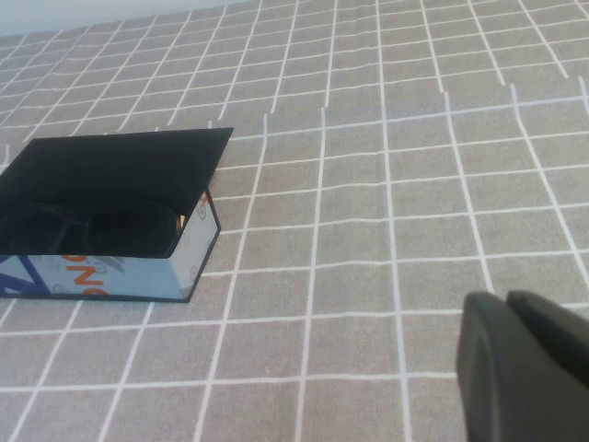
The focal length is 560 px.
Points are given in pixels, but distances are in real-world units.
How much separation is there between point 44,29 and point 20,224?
611mm

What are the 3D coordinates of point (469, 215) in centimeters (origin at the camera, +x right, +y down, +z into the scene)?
(10.9, -1.1, 34.4)

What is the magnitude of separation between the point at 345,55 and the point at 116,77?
267 millimetres

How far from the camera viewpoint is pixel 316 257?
0.341 metres

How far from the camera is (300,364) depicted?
0.281m

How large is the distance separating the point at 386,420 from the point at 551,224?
15.8 centimetres

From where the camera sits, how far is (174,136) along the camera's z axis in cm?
40.5

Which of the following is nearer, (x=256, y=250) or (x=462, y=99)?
(x=256, y=250)

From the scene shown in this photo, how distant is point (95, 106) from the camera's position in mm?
592

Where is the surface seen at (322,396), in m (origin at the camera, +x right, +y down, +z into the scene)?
(0.014, 0.077, 0.264)

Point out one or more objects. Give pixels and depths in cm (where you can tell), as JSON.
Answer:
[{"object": "glasses", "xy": [91, 230]}, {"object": "case", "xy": [101, 277], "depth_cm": 33.5}]

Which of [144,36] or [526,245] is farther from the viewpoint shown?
[144,36]

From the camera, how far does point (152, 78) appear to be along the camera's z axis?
2.037 feet

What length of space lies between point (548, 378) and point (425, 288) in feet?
0.748

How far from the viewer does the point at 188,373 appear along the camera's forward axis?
29.0 centimetres

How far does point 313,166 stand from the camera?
42.1 cm

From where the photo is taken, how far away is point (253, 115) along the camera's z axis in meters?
0.506

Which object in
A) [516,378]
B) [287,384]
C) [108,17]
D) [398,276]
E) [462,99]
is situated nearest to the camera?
[516,378]
